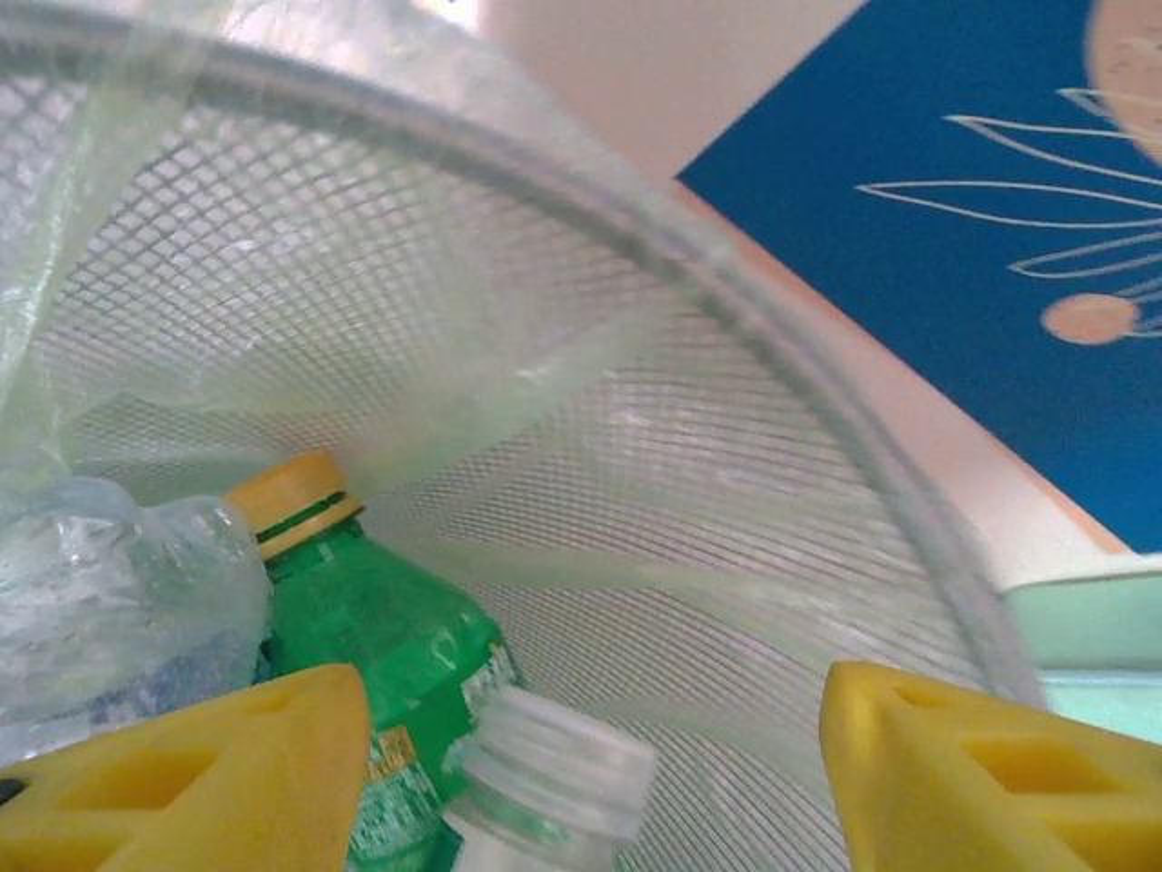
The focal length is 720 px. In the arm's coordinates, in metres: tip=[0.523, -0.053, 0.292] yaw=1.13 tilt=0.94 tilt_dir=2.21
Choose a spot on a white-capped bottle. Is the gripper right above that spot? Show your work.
White-capped bottle: at (554, 798)
Spot straight below the gripper: (386, 697)
Gap right in the image ≈ 0.025 m
Gap up in the image ≈ -0.019 m
Image right, in the arm's axes = (cos(yaw), sin(yaw)) = (cos(1.13), sin(1.13)) = (0.427, 0.904)
Image up, in the arm's axes = (-sin(yaw), cos(yaw)) = (-0.904, 0.427)
Move = gap right × image right + gap up × image up = 0.025 × (0.427, 0.904) + (-0.019) × (-0.904, 0.427) = (0.028, 0.014) m
New position = tip + move = (0.523, -0.053) + (0.028, 0.014) = (0.551, -0.039) m
Length of the move = √(0.028² + 0.014²) = 0.031 m
Lined up (within 0.02 m)? 0.031 ≥ 0.02, so no
